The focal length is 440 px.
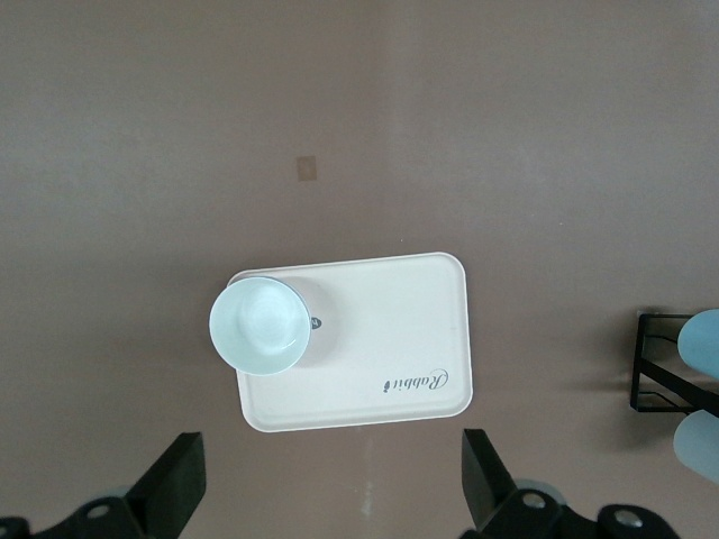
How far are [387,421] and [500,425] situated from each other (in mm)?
154

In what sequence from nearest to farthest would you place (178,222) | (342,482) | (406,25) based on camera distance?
(406,25), (178,222), (342,482)

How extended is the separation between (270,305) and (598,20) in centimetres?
52.7

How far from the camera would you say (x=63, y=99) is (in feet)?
1.765

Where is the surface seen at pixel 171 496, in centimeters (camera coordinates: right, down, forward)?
(-5.5, 6.4, 12.4)

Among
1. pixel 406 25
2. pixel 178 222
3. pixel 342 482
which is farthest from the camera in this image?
pixel 342 482

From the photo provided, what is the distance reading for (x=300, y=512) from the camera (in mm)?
611

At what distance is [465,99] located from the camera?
530 millimetres

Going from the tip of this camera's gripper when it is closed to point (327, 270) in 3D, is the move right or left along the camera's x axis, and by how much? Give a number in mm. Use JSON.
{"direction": "left", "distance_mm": 35}

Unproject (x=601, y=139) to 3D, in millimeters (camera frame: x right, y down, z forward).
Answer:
(295, -166, 534)

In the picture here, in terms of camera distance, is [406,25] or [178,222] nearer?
[406,25]

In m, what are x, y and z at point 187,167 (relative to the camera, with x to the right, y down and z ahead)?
(-0.222, -0.135, 0.547)

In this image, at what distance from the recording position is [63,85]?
21.09 inches

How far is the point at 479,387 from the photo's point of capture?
22.89 inches

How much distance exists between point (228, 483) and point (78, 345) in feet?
0.916

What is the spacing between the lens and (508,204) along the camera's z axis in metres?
0.547

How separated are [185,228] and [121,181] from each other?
0.327 ft

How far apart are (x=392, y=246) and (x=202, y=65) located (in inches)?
12.70

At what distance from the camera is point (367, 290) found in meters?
0.564

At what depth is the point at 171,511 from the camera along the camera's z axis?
12.4 cm

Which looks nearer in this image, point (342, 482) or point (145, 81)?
point (145, 81)

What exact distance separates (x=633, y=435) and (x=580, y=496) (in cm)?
11.3

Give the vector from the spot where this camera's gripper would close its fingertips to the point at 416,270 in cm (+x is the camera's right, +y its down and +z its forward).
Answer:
(7.8, -6.8, 39.4)

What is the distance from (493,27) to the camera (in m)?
0.518

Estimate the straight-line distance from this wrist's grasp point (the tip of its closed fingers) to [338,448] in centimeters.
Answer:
46.8

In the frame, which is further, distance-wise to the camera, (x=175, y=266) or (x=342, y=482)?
(x=342, y=482)

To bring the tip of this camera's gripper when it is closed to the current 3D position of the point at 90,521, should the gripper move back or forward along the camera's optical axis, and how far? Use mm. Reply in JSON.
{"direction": "back", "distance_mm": 65}
